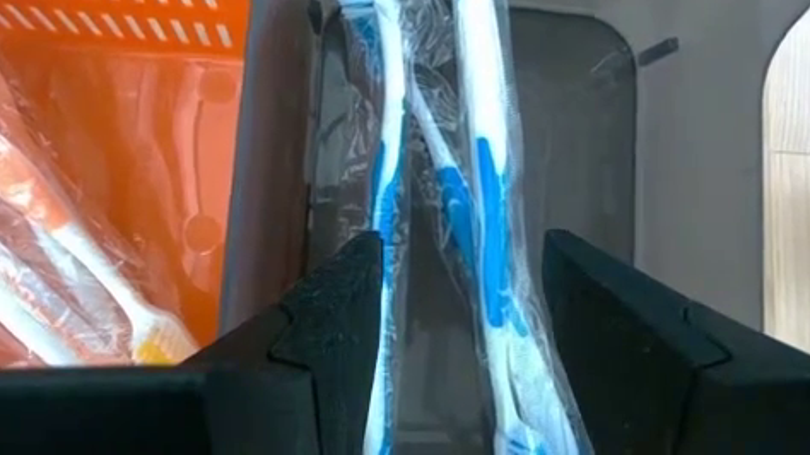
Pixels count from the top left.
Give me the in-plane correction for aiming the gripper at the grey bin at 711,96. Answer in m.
Right 0.086 m; up 0.012 m.

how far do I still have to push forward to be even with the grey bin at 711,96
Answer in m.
Approx. 0.074 m.

